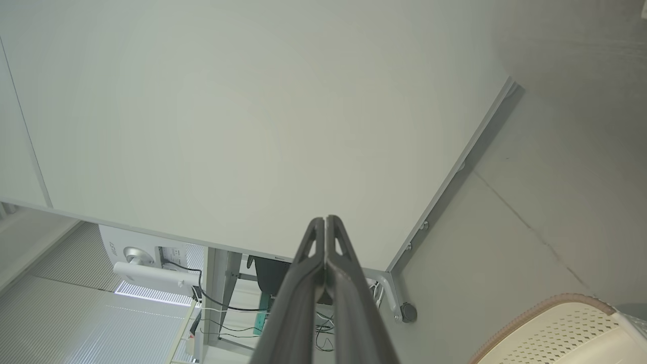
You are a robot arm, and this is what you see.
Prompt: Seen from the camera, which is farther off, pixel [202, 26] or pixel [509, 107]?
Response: pixel [509, 107]

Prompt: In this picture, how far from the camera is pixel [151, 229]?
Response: about 830 mm

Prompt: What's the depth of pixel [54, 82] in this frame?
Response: about 565 mm

